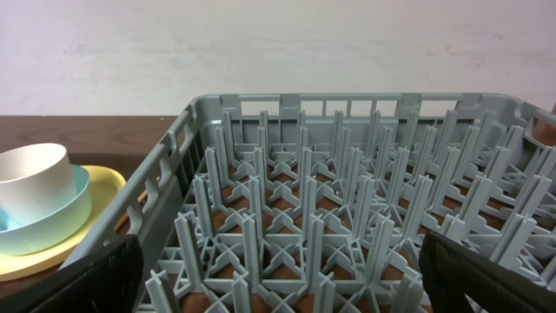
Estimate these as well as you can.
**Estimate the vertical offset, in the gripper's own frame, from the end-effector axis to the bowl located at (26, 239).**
12.1 cm down.

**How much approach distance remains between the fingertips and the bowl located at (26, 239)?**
14.5 cm.

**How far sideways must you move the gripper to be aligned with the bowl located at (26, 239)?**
25.0 cm left.

